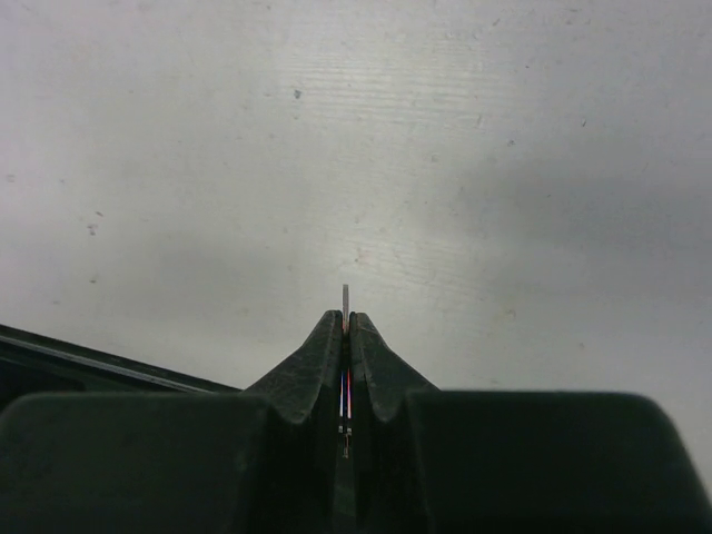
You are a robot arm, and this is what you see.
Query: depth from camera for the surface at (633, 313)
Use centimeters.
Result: 25.3cm
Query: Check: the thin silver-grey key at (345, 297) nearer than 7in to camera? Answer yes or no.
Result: no
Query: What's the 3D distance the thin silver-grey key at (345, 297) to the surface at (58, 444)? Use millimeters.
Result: 264mm
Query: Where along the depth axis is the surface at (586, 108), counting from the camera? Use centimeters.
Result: 23.3cm
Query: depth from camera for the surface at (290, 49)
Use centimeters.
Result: 26.6cm
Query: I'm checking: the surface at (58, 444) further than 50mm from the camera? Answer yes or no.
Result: no
